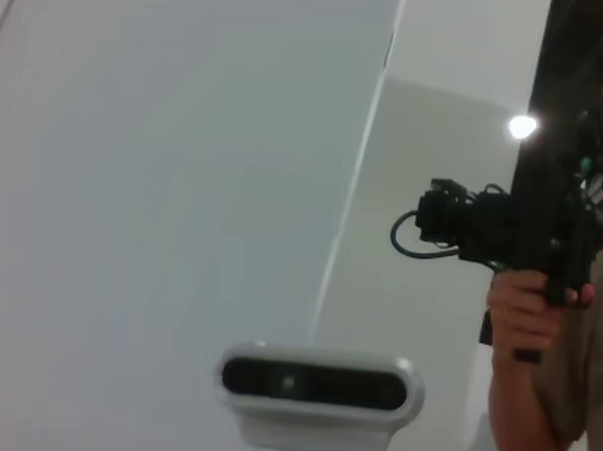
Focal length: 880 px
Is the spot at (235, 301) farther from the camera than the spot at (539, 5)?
No
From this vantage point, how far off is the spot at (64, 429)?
30.1 inches
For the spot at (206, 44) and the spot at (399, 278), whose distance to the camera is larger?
The spot at (399, 278)
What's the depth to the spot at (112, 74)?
35.1 inches
